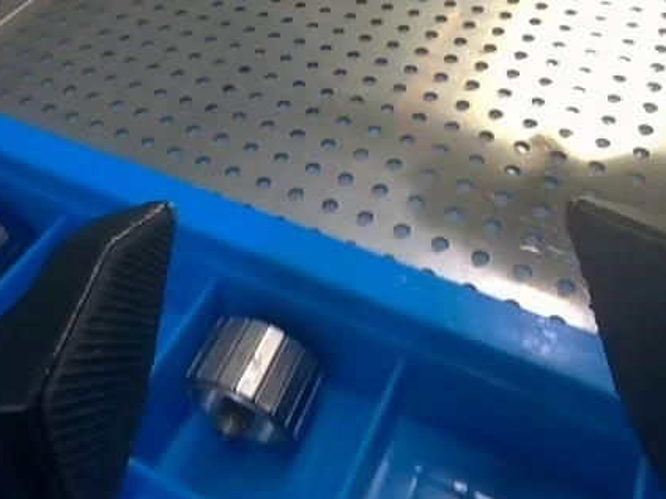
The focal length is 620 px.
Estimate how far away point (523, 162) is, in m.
0.247
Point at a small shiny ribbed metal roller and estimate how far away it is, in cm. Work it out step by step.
Location: (254, 377)
Opposite edges: (196, 360), (310, 405)
Size in pixels = sqrt((310 - 196)^2 + (405 - 360)^2) = 123 px
Physical size ≈ 3.2 cm
Distance = focal length * physical size / size in pixels = 620 * 3.2 / 123 = 16.1 cm
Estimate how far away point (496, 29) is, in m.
0.312
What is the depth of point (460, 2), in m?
0.329
